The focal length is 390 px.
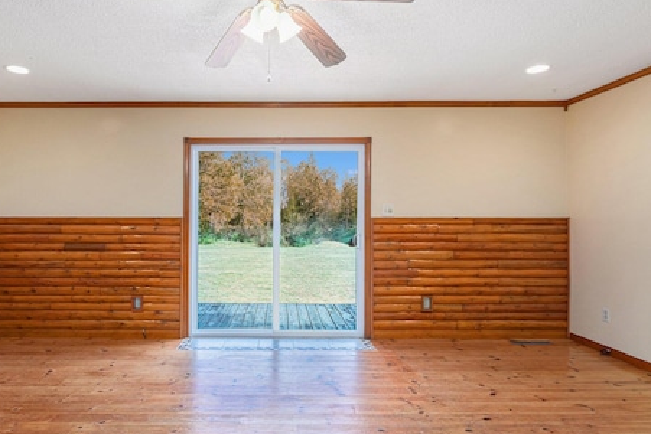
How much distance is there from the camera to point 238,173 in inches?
175

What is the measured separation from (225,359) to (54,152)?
9.94 feet

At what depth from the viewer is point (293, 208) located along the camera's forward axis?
4512mm

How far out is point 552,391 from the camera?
326 cm

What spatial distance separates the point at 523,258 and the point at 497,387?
1.84 meters

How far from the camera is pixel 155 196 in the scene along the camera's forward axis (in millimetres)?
4241

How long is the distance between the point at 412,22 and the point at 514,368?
3.06m

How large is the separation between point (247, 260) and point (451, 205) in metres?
2.40

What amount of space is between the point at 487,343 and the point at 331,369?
1929 millimetres

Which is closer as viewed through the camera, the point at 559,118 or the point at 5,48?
the point at 5,48

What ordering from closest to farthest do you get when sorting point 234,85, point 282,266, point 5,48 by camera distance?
point 5,48
point 234,85
point 282,266

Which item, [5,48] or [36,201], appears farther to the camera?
[36,201]

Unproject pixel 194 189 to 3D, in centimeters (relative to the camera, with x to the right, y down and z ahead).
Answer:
(-154, -31, 436)

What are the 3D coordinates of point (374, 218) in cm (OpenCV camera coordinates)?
(52, 3, 453)

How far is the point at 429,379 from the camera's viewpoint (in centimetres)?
338

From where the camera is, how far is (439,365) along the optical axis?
12.3 feet

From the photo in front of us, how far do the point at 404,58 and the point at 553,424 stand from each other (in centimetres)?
285

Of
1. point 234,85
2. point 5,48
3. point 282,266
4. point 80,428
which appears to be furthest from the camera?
point 282,266

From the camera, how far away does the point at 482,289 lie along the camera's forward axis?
4604mm

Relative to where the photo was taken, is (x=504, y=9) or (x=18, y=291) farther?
(x=18, y=291)

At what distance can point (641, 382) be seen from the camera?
3513 mm

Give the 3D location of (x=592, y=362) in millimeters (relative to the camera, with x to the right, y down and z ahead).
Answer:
(2460, 1378, 3954)

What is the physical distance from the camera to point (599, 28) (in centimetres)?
294
